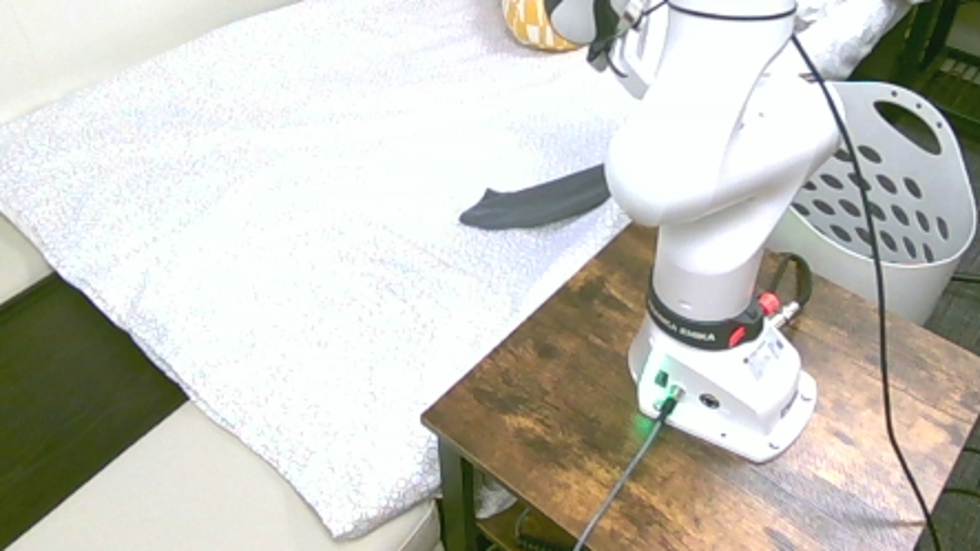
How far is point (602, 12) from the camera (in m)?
1.05
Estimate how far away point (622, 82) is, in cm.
121.3
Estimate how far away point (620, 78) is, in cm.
121.0
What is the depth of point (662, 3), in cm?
131.9
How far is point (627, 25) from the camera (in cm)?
121.5
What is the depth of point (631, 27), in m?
1.23
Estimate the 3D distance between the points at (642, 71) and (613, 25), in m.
0.14
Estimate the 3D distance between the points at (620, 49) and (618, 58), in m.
0.01
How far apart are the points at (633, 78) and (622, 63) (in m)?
0.03
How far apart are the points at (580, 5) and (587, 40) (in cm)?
5.8
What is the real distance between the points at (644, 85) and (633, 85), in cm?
1.5
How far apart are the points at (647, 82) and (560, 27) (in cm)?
17.4
